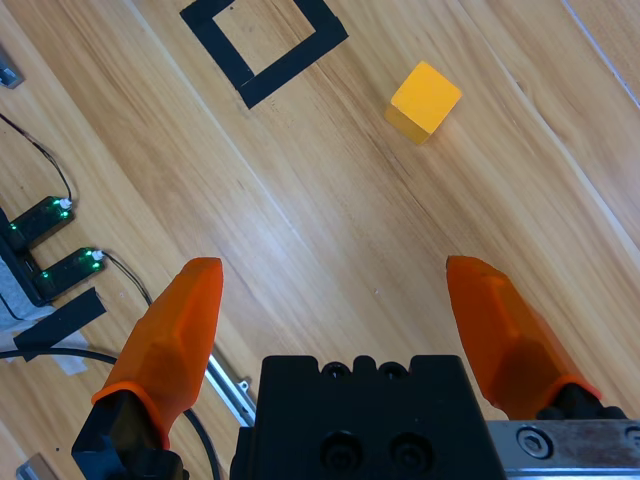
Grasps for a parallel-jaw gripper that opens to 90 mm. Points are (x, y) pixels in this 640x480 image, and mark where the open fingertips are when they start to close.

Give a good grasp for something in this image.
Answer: [[387, 86], [448, 133]]

